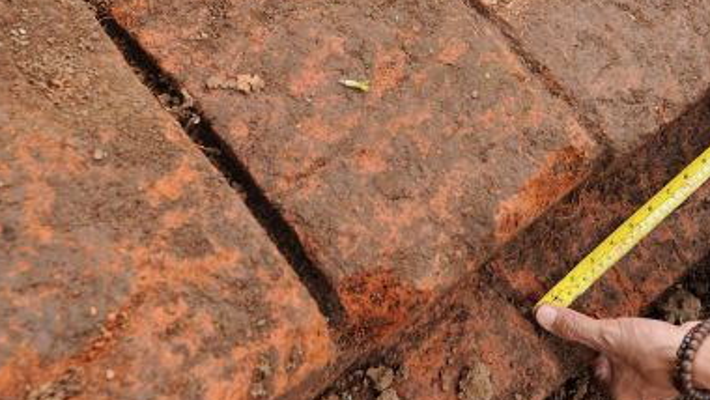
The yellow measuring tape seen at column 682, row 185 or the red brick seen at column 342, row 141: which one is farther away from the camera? the yellow measuring tape
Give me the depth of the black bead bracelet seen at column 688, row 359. ~0.799 m
